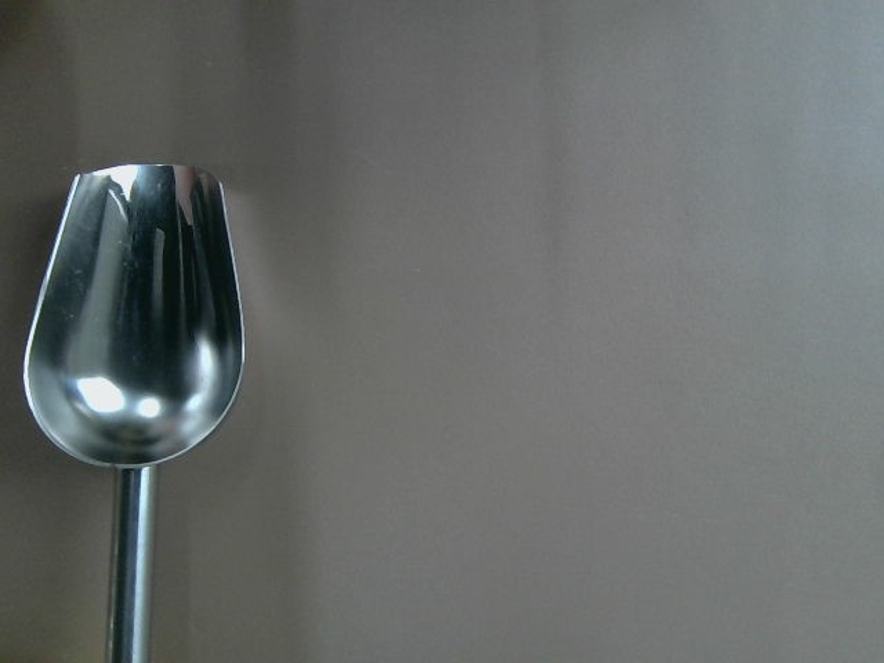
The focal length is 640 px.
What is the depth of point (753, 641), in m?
0.355
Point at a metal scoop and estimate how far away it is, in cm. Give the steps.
Location: (133, 358)
Edge pixels: (25, 384), (211, 429)
Apparent size = √((211 - 25)² + (429 - 384)²) = 191 px
Actual size ≈ 8.3 cm
Depth = focal length × actual size / apparent size = 640 × 8.3 / 191 = 27.8 cm
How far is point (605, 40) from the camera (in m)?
0.336
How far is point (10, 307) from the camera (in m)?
0.325
